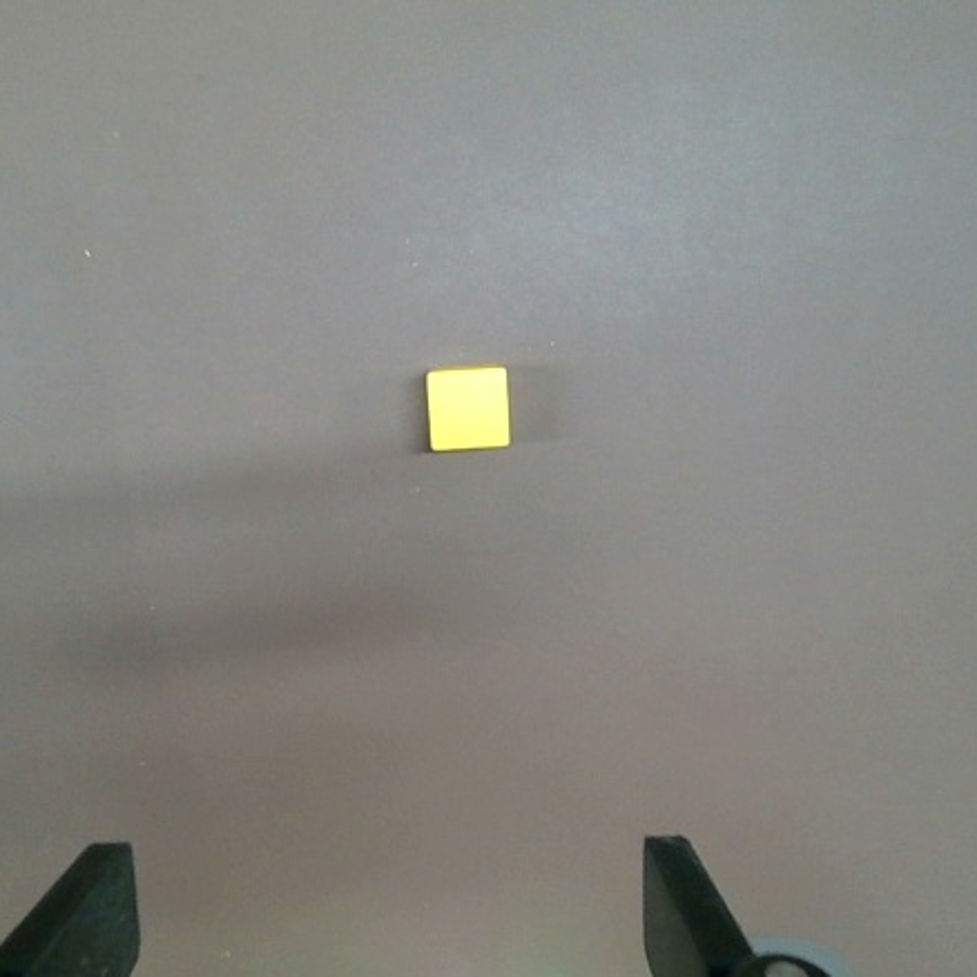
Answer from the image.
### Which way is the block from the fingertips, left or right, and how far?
right by 28 mm

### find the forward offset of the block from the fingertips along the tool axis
416 mm

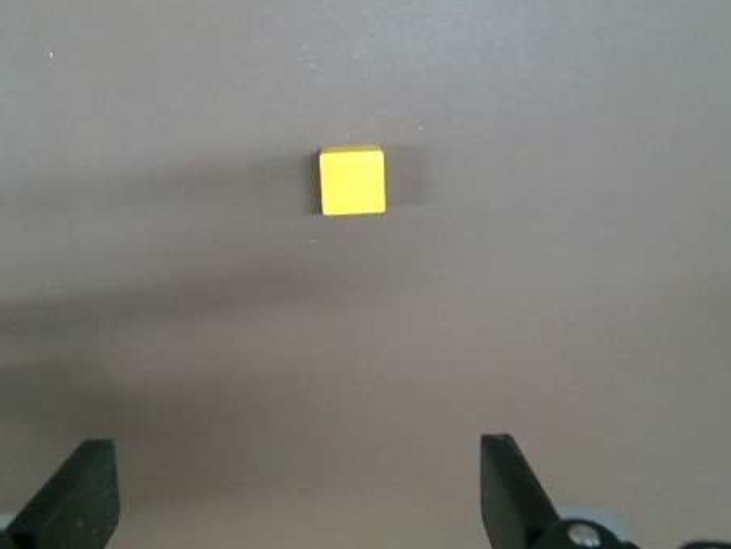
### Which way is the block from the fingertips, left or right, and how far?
right by 25 mm

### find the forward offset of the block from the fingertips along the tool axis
351 mm

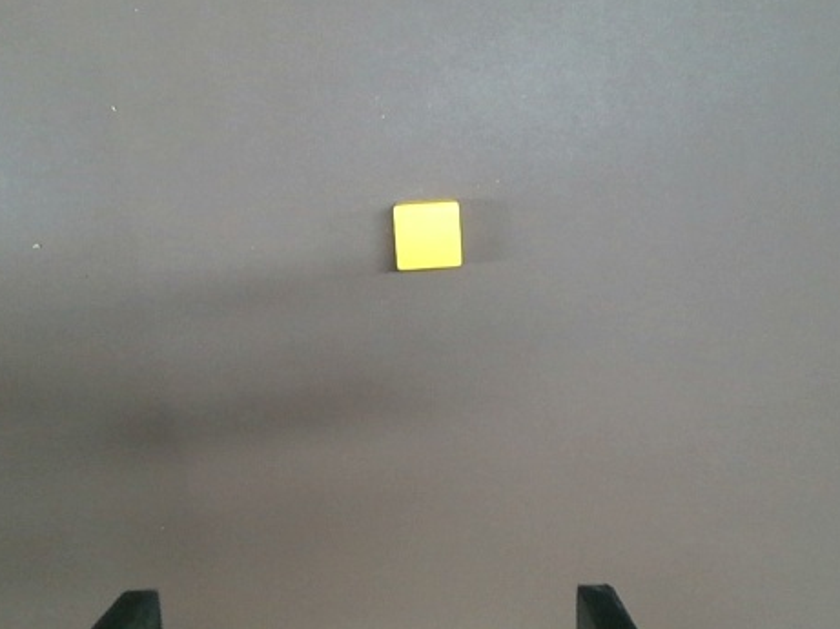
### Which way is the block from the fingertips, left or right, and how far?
right by 25 mm

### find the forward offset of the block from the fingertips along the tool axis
411 mm

